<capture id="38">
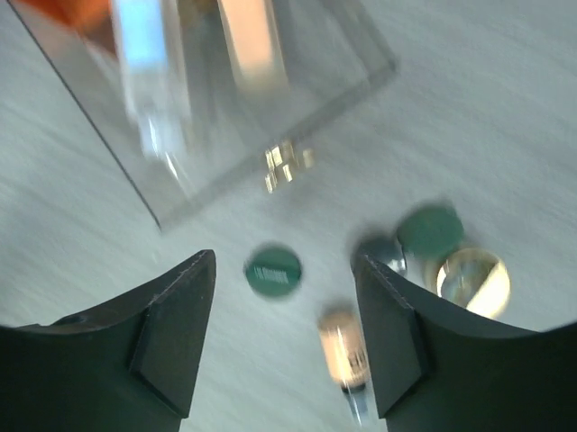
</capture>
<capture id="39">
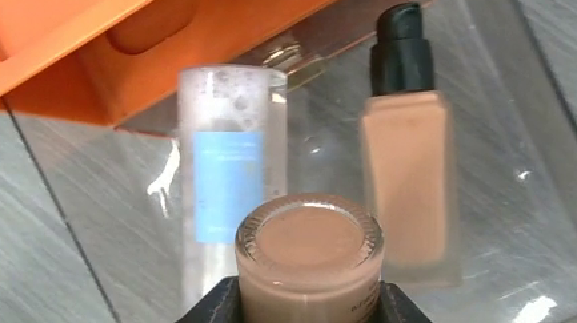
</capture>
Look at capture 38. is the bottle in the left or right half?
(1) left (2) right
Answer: 1
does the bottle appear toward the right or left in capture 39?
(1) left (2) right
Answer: 2
